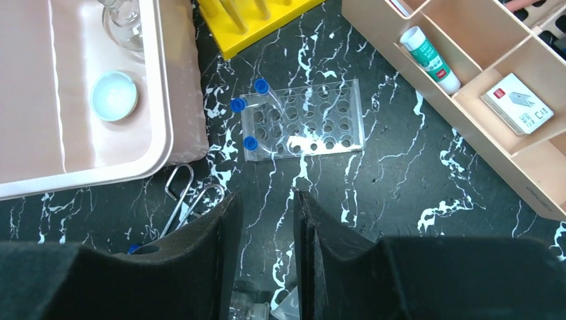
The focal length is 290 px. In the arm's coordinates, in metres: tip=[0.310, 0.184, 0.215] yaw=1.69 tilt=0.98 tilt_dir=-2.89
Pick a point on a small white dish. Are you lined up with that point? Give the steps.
Small white dish: pixel (115, 90)
Where the gripper would land if lowered vertically: (306, 191)
Error right in the picture ≈ -0.246 m
Error up in the picture ≈ 0.133 m
Picture right, in the arm's axes = (cos(yaw), sin(yaw)) = (cos(1.69), sin(1.69)) = (-0.119, 0.993)
Picture up, in the arm's axes = (-sin(yaw), cos(yaw)) = (-0.993, -0.119)
Move = error right × picture right + error up × picture up = -0.246 × (-0.119, 0.993) + 0.133 × (-0.993, -0.119) = (-0.103, -0.260) m
New position = tip + move = (0.310, 0.184) + (-0.103, -0.260) = (0.207, -0.076) m
Distance to move = √((-0.103)² + (-0.260)²) = 0.280 m
Lined up (within 0.02 m)? 0.280 ≥ 0.02, so no
